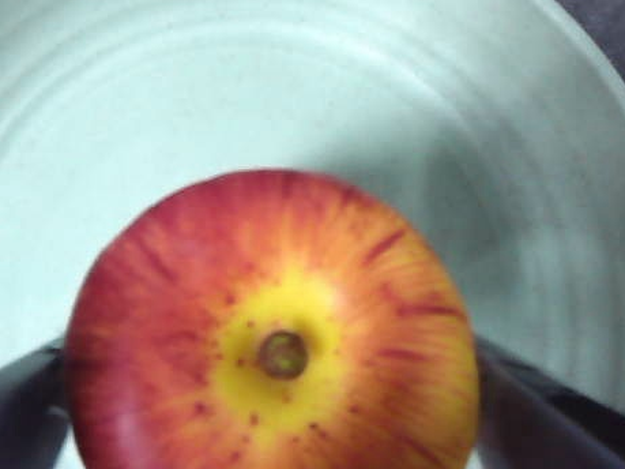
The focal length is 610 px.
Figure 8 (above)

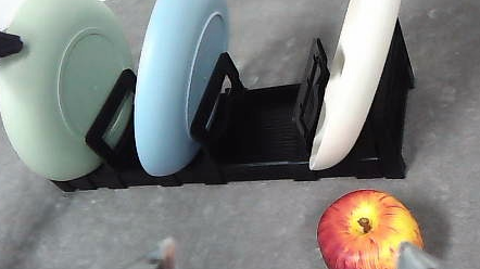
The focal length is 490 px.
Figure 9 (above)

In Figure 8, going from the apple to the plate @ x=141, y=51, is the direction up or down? up
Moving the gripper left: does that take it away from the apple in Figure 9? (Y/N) Y
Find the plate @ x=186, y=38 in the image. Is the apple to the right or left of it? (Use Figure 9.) right
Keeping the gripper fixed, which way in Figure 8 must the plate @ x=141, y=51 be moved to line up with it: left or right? right
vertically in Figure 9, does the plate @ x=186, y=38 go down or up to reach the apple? down
